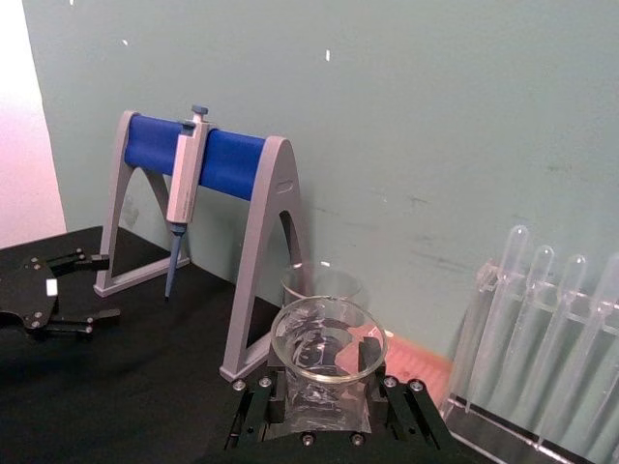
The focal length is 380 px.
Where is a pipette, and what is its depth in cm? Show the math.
Location: (191, 139)
Edges: (169, 200), (193, 205)
Span in pixels = sqrt((193 - 169)^2 + (205 - 200)^2) = 25 px
True span ≈ 2.7 cm
Depth = focal length * true span / span in pixels = 380 * 2.7 / 25 = 41.0 cm
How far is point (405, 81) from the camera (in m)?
0.38
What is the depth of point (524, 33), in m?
0.31
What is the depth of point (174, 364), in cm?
45.3
